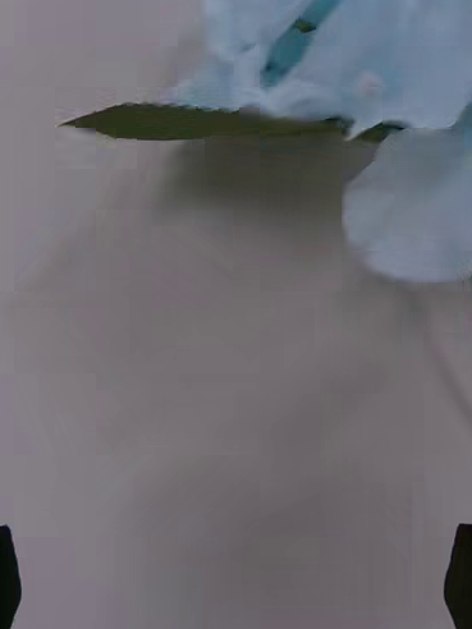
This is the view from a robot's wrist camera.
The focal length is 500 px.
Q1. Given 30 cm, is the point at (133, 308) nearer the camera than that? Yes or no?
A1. Yes.

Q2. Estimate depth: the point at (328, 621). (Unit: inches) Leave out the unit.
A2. 8.4

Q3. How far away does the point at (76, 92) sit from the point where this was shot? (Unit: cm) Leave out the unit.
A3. 17.8

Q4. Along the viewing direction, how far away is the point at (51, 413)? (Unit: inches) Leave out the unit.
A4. 7.2

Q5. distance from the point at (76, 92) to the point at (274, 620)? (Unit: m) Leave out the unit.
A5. 0.219

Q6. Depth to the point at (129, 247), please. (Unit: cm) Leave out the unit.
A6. 18.5

